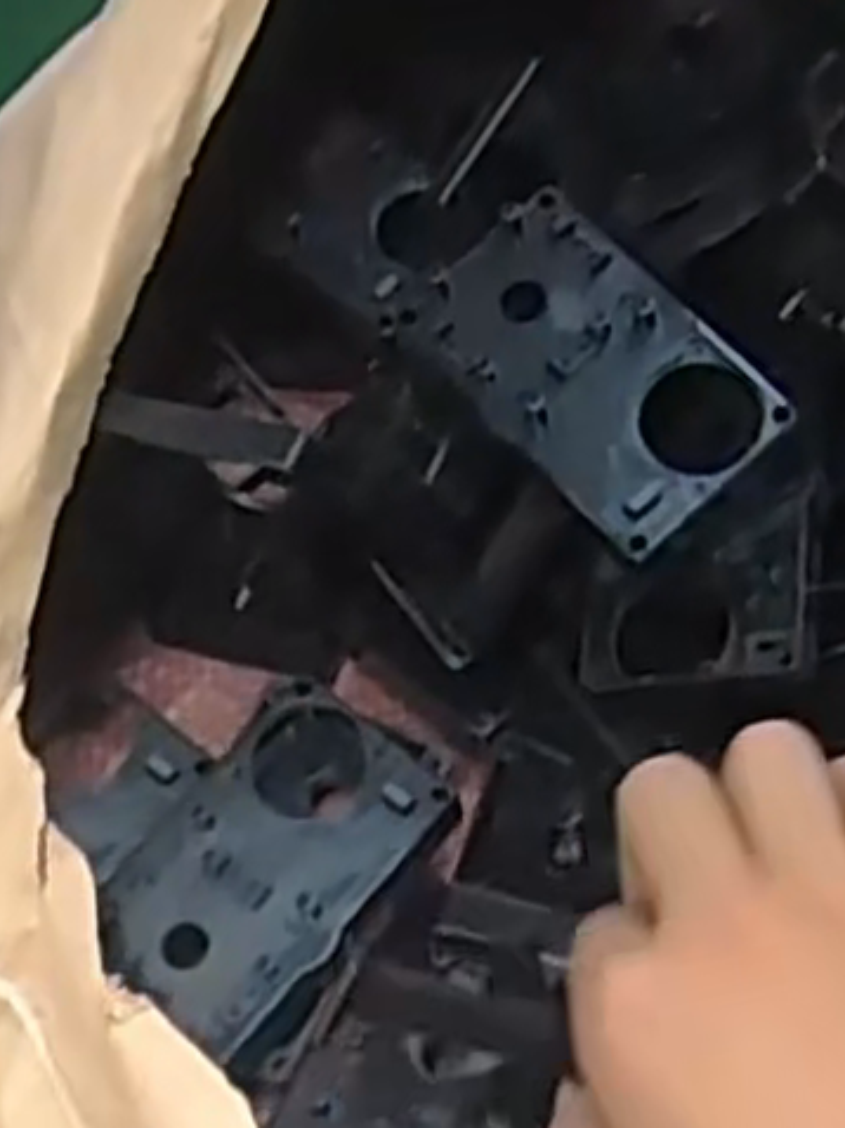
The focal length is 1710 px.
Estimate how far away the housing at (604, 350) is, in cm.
45.4
